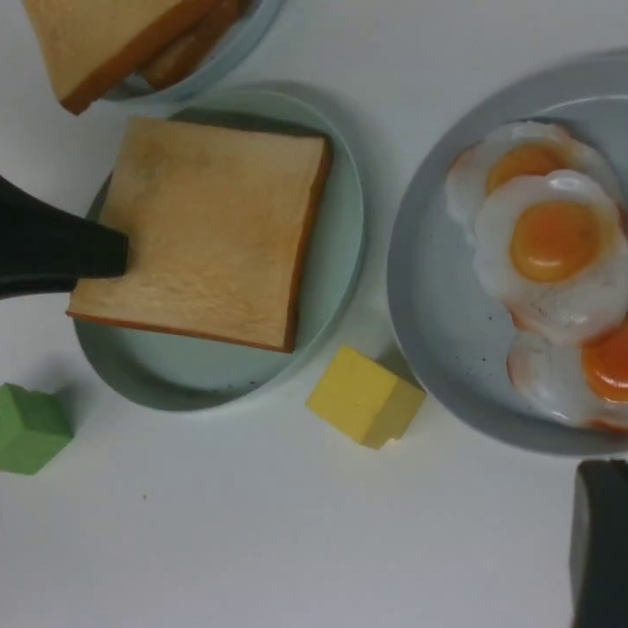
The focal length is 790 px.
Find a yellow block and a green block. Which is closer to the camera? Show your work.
Yellow block: pixel (363, 397), depth ≈ 35.0 cm
Green block: pixel (17, 428), depth ≈ 42.5 cm
Depths: 35.0 < 42.5
Answer: yellow block
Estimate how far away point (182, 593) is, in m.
0.399
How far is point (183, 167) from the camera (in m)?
0.426
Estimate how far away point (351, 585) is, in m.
0.365
